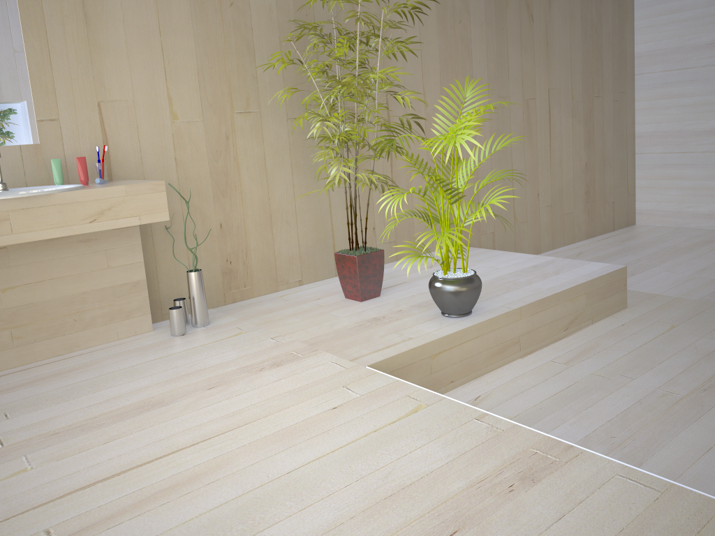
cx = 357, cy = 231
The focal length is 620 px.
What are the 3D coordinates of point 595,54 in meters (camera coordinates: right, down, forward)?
(2.24, -1.66, 5.81)

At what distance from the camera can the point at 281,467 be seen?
1.75 meters

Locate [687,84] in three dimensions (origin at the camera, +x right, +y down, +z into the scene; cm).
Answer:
(317, -140, 593)

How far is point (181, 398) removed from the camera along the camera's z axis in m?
2.29

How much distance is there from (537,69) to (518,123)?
532 millimetres

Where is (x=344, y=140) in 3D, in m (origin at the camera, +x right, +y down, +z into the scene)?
(-0.07, -0.49, 3.33)

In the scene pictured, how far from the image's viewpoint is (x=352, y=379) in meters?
2.34

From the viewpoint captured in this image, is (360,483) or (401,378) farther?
(401,378)

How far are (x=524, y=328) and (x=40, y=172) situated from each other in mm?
2454

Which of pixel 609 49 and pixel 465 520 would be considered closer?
pixel 465 520

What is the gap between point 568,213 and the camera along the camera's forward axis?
573cm

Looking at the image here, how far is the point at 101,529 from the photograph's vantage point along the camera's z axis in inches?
60.2

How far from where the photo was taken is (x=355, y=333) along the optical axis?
287 centimetres

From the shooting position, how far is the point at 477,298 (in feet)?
9.74

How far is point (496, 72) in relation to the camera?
492cm

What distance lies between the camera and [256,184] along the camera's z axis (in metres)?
3.63

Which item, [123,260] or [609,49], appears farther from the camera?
[609,49]

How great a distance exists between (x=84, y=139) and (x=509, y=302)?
2.26m

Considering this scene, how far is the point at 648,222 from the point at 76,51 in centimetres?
565

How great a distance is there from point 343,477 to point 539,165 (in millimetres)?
4229

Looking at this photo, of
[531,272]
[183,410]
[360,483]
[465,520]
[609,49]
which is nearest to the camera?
[465,520]

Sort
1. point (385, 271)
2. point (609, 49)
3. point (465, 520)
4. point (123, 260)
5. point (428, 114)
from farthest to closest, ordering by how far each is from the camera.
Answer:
point (609, 49) → point (428, 114) → point (385, 271) → point (123, 260) → point (465, 520)

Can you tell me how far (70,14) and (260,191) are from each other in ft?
4.37
